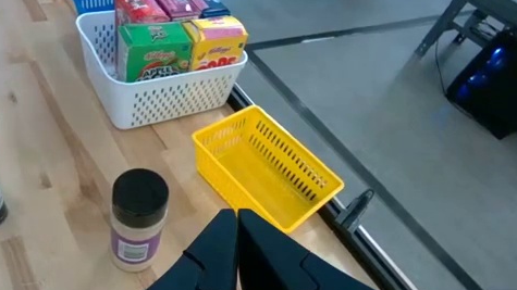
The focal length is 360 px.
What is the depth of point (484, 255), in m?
1.565
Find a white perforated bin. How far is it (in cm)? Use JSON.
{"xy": [148, 102], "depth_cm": 42.5}
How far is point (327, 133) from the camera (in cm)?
186.1
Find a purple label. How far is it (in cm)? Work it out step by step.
Pixel: (133, 251)
Edge pixels: (111, 245), (157, 247)
Size in the image = √((157 − 111)² + (247 − 245)²) = 46 px
True size ≈ 4.1 cm
Distance = focal length × true size ÷ size in the image = 360 × 4.1 ÷ 46 = 32.1 cm
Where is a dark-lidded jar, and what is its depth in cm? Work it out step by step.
Pixel: (140, 189)
Edge pixels: (112, 218), (164, 221)
Size in the image = √((164 − 112)² + (221 − 218)²) = 52 px
True size ≈ 4.2 cm
Distance = focal length × true size ÷ size in the image = 360 × 4.2 ÷ 52 = 29.1 cm
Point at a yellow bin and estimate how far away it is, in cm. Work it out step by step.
Pixel: (271, 179)
Edge pixels: (210, 125), (310, 214)
Size in the image = √((310 − 210)² + (214 − 125)²) = 134 px
True size ≈ 16.1 cm
Distance = focal length × true size ÷ size in the image = 360 × 16.1 ÷ 134 = 43.3 cm
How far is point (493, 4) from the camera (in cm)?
208.5
